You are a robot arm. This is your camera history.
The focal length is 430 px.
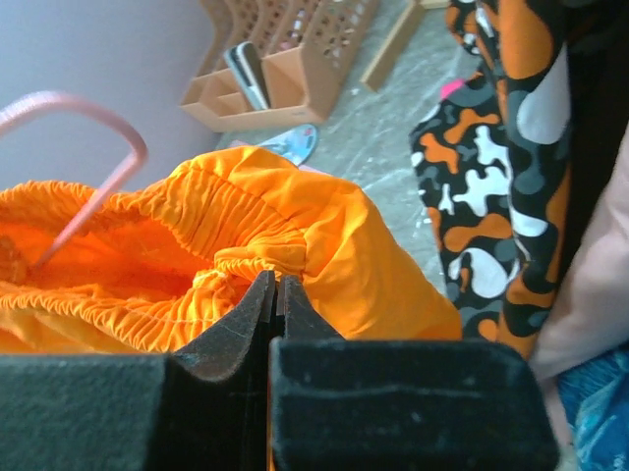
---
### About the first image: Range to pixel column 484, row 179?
roughly 394mm

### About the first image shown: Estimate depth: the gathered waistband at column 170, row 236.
roughly 198mm

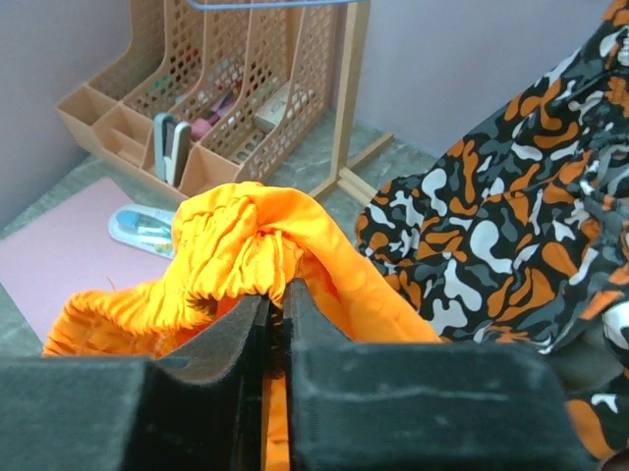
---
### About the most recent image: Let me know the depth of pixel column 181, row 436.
roughly 40mm

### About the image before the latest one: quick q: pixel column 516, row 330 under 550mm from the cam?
yes

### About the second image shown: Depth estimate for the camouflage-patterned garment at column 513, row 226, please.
roughly 459mm

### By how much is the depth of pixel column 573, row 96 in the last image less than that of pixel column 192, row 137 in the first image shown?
430mm

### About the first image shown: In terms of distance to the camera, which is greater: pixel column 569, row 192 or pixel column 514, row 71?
pixel column 569, row 192

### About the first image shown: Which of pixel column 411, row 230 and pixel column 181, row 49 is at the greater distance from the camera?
pixel column 181, row 49

